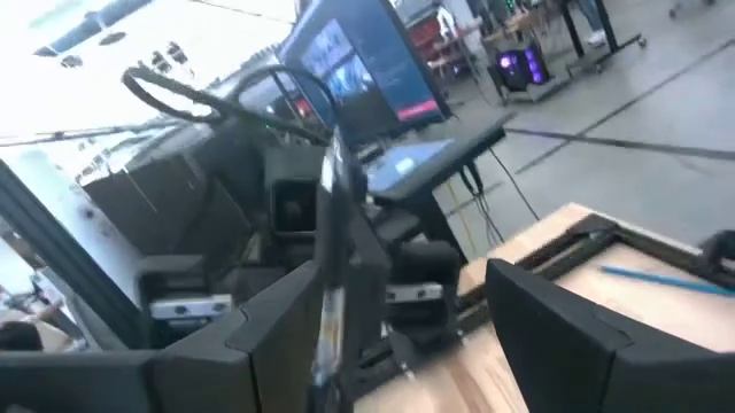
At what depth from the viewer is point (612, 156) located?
254.3cm

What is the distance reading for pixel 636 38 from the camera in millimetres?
4149

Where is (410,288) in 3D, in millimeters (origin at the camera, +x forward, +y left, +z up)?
(228, -26, -49)

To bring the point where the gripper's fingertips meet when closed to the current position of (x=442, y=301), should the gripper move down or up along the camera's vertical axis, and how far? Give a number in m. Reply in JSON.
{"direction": "down", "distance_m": 0.042}

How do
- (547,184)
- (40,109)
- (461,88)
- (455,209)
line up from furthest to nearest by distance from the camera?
1. (461,88)
2. (40,109)
3. (455,209)
4. (547,184)

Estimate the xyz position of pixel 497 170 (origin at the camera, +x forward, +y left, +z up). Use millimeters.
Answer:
(3357, -1169, 349)

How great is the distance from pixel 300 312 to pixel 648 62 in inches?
182.10

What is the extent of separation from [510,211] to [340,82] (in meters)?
1.929

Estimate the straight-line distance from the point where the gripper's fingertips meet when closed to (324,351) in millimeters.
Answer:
49

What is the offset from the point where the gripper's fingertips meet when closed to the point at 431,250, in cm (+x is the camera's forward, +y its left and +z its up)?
(12.9, -3.0, -0.8)

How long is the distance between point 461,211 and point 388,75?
7.037 ft

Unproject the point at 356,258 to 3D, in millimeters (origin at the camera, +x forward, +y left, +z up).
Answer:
(131, 4, -17)

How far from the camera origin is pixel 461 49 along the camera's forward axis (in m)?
5.019

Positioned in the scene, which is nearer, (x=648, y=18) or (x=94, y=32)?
(x=94, y=32)

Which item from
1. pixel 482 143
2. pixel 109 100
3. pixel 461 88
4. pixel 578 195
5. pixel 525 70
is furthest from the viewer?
pixel 461 88

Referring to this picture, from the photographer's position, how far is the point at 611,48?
4.131 m

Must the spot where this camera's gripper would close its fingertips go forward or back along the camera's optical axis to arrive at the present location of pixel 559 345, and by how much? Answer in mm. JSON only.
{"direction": "back", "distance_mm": 38}

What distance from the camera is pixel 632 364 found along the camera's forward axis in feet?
0.177

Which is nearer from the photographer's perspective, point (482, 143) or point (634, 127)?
point (482, 143)

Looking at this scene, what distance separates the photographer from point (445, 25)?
4.918 m

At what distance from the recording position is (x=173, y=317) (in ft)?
0.649

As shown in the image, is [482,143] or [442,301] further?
[482,143]

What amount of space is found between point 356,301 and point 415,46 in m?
0.785

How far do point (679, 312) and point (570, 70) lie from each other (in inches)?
181.19

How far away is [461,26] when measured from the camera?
4879 mm

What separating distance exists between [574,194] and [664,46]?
100.31 inches

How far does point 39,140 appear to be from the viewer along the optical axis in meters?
3.385
